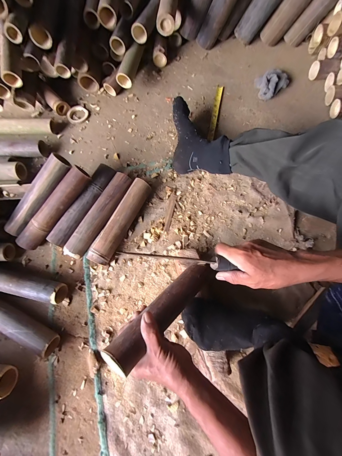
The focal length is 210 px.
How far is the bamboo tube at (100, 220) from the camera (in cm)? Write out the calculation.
Edges: (127, 175), (69, 256)
True size ≈ 29.3 cm
Size in the image = √((127 - 69)² + (256 - 175)²) = 100 px
Depth = focal length × true size / size in the image = 210 × 29.3 / 100 = 61.5 cm
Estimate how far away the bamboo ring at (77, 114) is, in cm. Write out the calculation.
Edges: (66, 114), (89, 114)
True size ≈ 8.6 cm
Size in the image = 89 - 66 = 23 px
Depth = focal length × true size / size in the image = 210 × 8.6 / 23 = 78.5 cm
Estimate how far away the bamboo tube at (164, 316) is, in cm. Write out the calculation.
Edges: (199, 263), (111, 367)
True size ≈ 27.1 cm
Size in the image = √((199 - 111)² + (367 - 263)²) = 136 px
Depth = focal length × true size / size in the image = 210 × 27.1 / 136 = 41.8 cm
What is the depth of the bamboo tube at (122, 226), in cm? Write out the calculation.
Edges: (145, 181), (94, 262)
True size ≈ 27.7 cm
Size in the image = √((145 - 94)² + (262 - 181)²) = 96 px
Depth = focal length × true size / size in the image = 210 × 27.7 / 96 = 60.6 cm
